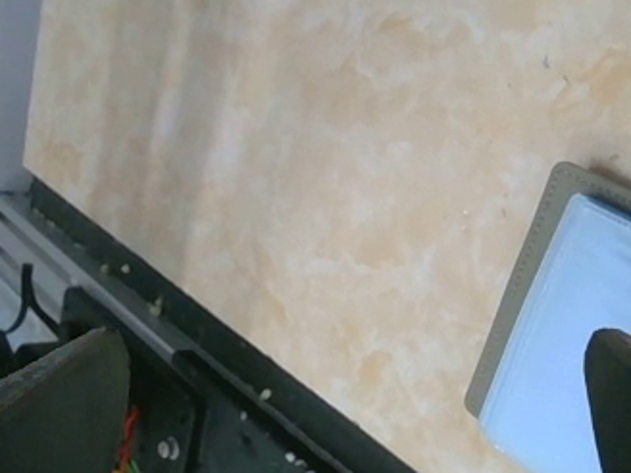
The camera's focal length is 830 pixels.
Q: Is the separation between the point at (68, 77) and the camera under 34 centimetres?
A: no
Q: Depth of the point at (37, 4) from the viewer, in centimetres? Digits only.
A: 74.9
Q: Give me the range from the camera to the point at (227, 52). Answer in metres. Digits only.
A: 0.472
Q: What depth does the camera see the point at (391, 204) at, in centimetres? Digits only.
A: 36.6
